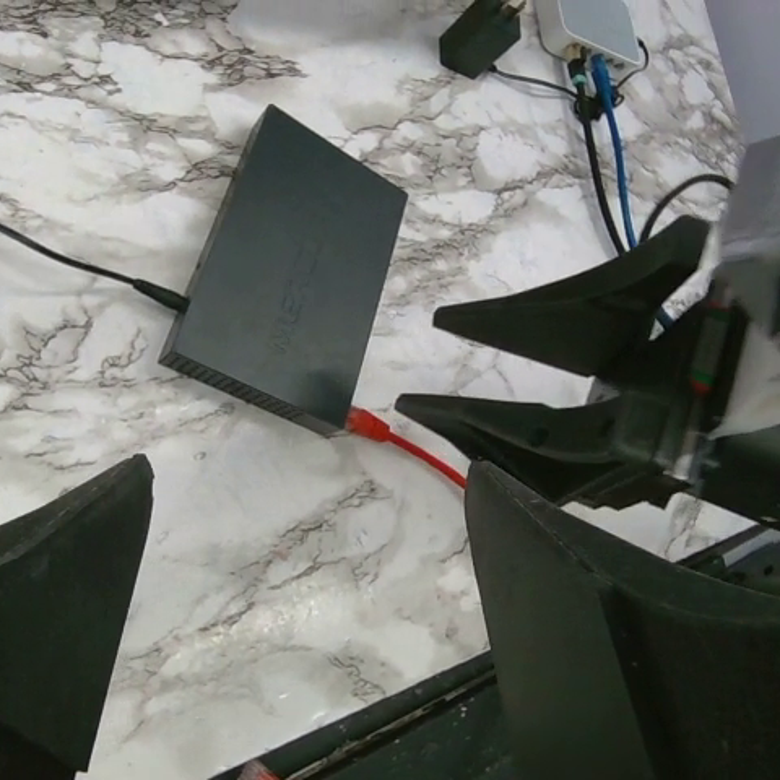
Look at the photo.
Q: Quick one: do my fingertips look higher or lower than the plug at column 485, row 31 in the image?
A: Lower
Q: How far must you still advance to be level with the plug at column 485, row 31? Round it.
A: About 40 centimetres
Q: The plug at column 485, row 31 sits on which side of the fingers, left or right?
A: Right
